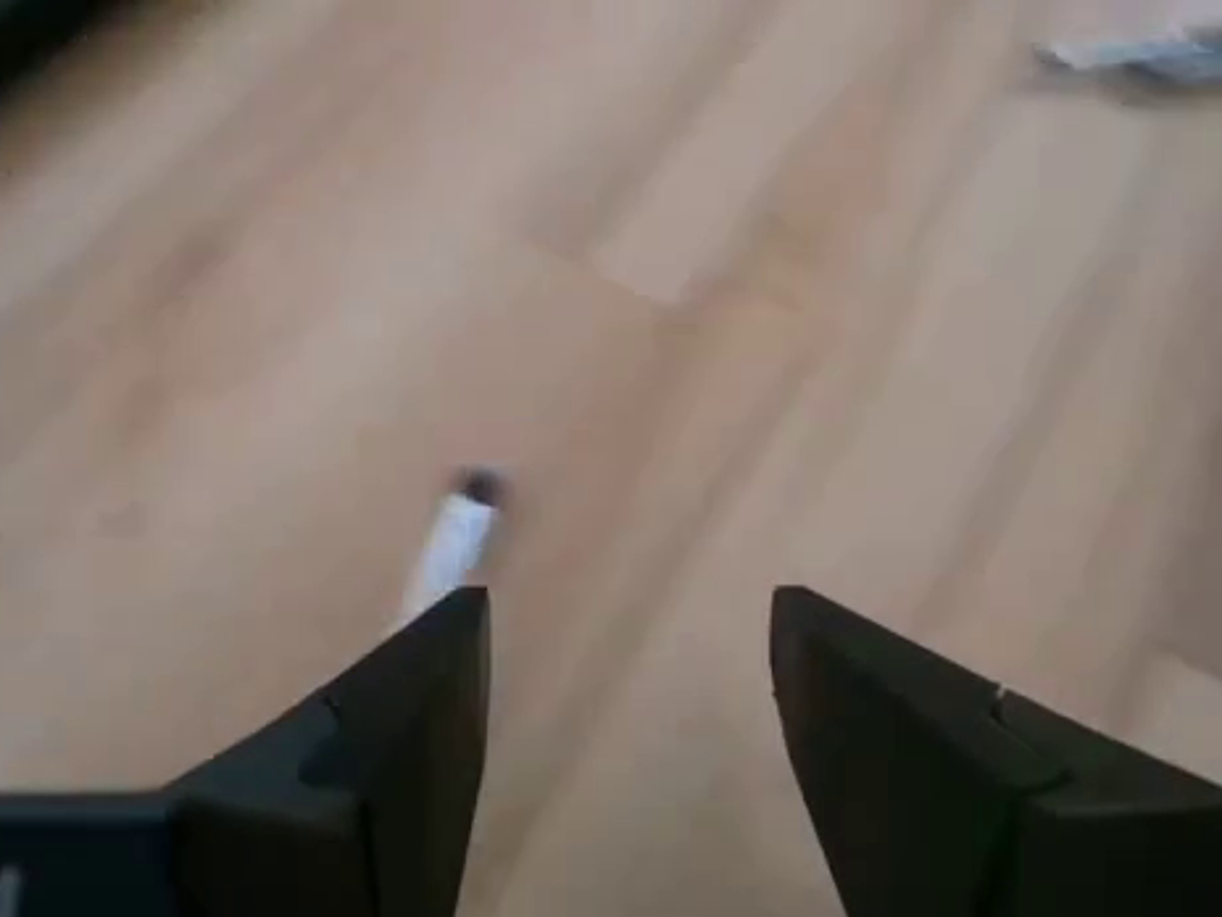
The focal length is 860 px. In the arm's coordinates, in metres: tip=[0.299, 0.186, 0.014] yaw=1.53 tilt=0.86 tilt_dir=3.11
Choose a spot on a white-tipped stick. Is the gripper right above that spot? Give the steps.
White-tipped stick: pixel (454, 538)
Going straight down, the gripper lands at: (626, 686)
Offset right in the image ≈ -0.028 m
Offset up in the image ≈ 0.025 m
Image right, in the arm's axes = (cos(yaw), sin(yaw)) = (cos(1.53), sin(1.53)) = (0.041, 0.999)
Image up, in the arm's axes = (-sin(yaw), cos(yaw)) = (-0.999, 0.041)
Move = offset right × image right + offset up × image up = -0.028 × (0.041, 0.999) + 0.025 × (-0.999, 0.041) = (-0.026, -0.027) m
Goal = tip + move = (0.299, 0.186) + (-0.026, -0.027) = (0.273, 0.159) m
Distance to move = √((-0.026)² + (-0.027)²) = 0.037 m
Lined up (within 0.02 m)? 0.037 ≥ 0.02, so no
